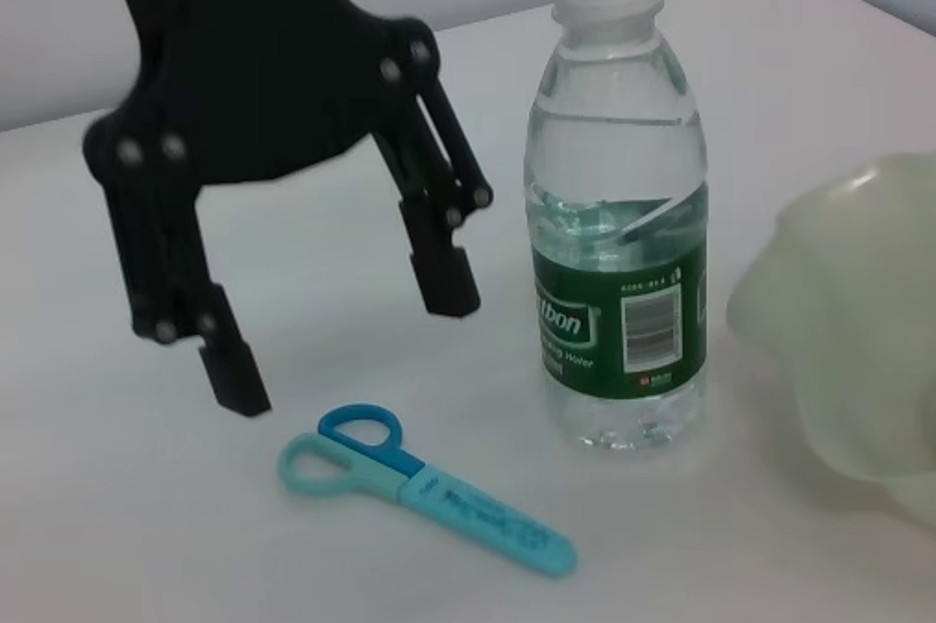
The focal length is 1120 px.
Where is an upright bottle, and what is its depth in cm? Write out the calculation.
Pixel: (616, 202)
Endpoints: (526, 192), (707, 192)
Apparent span = 707 - 526 = 181 px
Real span ~ 5.8 cm
Depth = focal length * real span / apparent span = 1120 * 5.8 / 181 = 35.9 cm
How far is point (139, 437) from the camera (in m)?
0.461
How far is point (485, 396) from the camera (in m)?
0.449
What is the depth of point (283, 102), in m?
0.251
